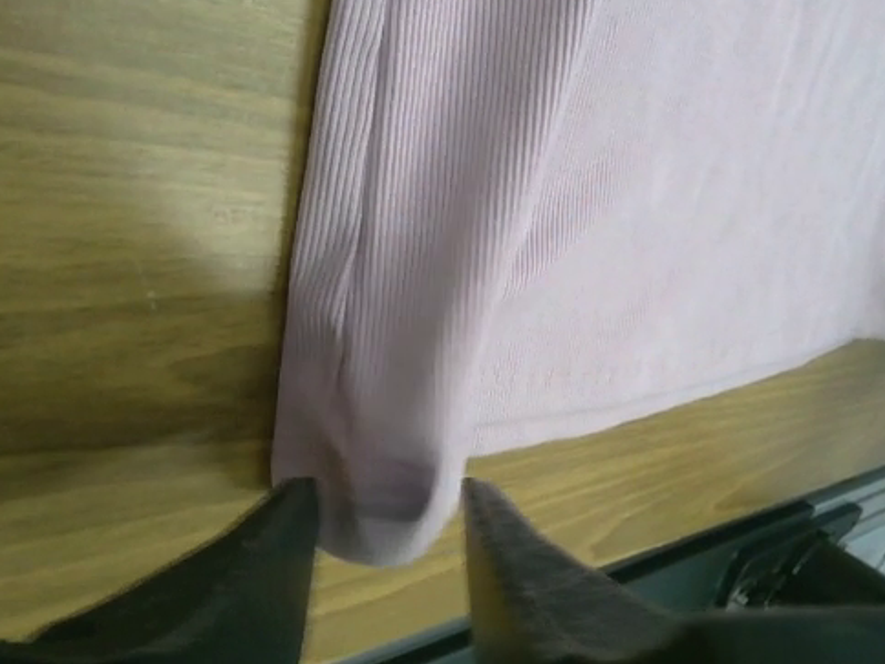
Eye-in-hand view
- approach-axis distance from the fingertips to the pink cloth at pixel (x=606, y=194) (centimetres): 10
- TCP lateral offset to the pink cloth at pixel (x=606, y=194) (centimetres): right by 6
